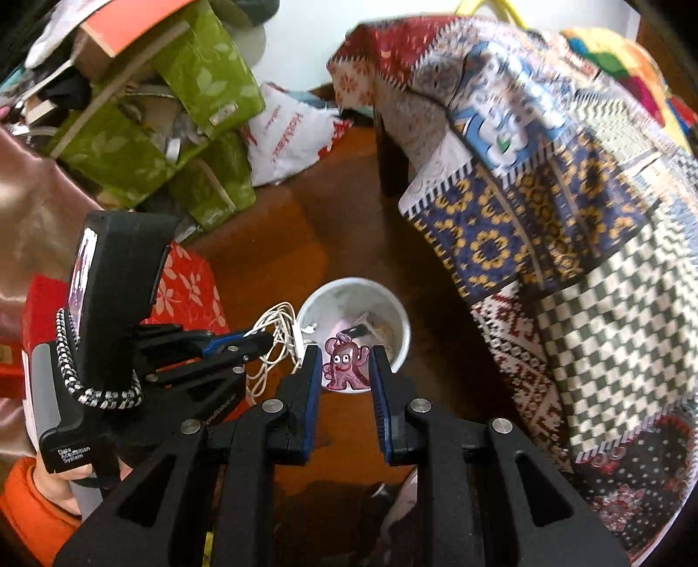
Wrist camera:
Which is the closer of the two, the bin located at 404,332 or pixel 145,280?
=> Pixel 145,280.
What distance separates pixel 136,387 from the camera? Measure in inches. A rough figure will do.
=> 3 in.
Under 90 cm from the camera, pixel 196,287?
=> Yes.
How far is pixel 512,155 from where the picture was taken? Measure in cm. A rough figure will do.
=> 19 cm.
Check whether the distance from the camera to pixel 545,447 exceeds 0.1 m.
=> Yes.
